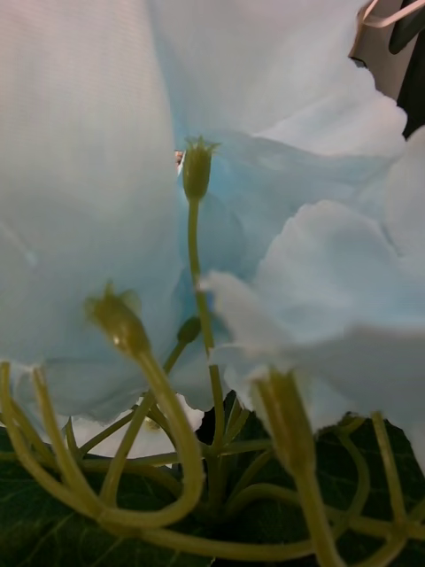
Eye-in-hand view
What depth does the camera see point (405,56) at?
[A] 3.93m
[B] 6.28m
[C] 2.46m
[C] 2.46m
